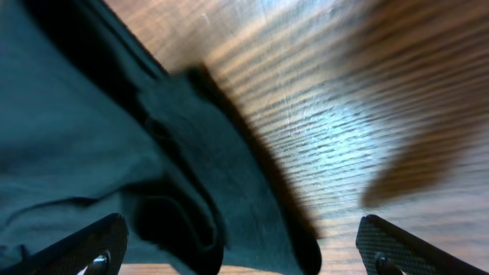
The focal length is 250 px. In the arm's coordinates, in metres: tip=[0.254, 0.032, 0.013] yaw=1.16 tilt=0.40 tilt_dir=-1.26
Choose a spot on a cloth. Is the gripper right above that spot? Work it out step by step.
Cloth: pixel (121, 145)
Spot straight below the gripper: (257, 185)
Gap right in the picture ~ -0.070 m
Gap up in the picture ~ 0.005 m
Picture right, in the arm's axes = (cos(yaw), sin(yaw)) = (cos(1.16), sin(1.16)) = (0.399, 0.917)
Picture up, in the arm's axes = (-sin(yaw), cos(yaw)) = (-0.917, 0.399)
Move = gap right * picture right + gap up * picture up = -0.070 * (0.399, 0.917) + 0.005 * (-0.917, 0.399) = (-0.033, -0.062) m
Goal = tip + move = (0.254, 0.032) + (-0.033, -0.062) = (0.221, -0.030) m
Length of the move = sqrt((-0.033)**2 + (-0.062)**2) = 0.070 m
Lined up (within 0.02 m)? 0.070 >= 0.02, so no
